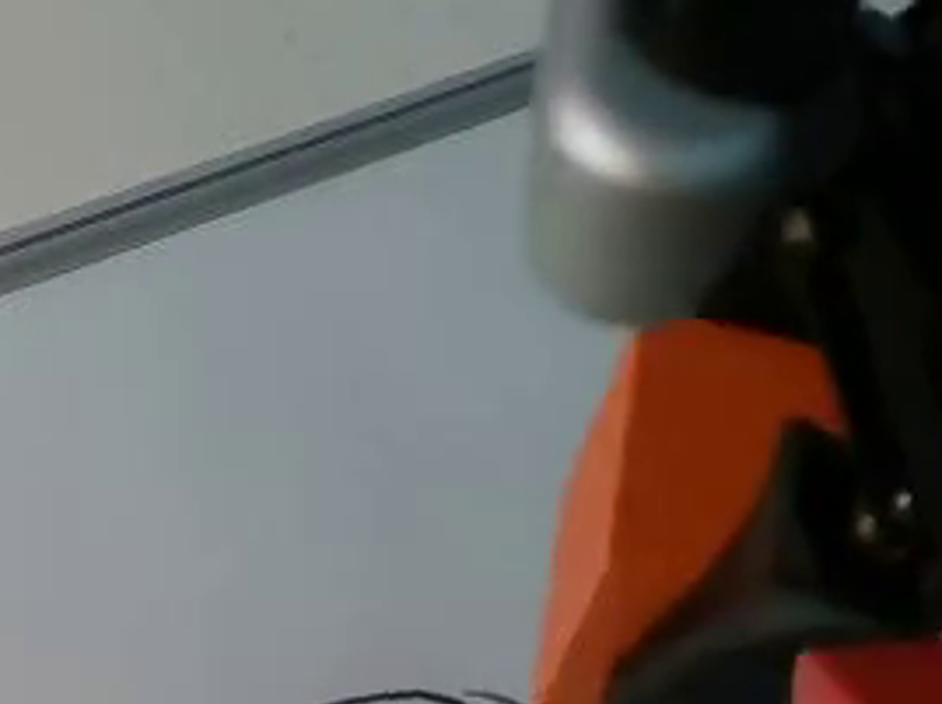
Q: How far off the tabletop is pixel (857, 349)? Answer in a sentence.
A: Its height is 22.1 cm.
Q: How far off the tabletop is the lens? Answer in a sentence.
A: It's 43.5 cm up.
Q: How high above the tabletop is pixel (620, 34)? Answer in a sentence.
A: Its height is 28.8 cm.
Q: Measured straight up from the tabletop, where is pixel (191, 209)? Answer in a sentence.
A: Its height is 0.0 cm.
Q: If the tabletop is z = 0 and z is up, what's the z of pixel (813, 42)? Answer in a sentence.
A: Its height is 28.6 cm.
